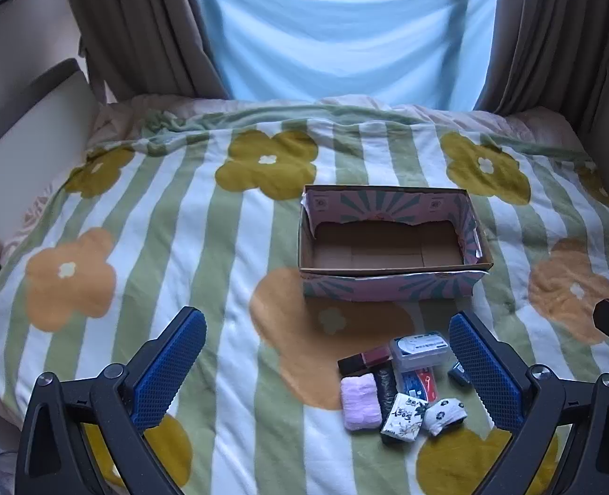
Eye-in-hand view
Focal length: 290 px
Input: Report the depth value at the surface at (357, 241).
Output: 55.9 centimetres
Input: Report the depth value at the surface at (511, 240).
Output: 51.4 centimetres
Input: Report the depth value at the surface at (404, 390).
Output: 37.3 centimetres
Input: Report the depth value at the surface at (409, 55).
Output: 87.4 centimetres
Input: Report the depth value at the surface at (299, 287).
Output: 51.6 centimetres
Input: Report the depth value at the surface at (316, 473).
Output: 30.6 centimetres
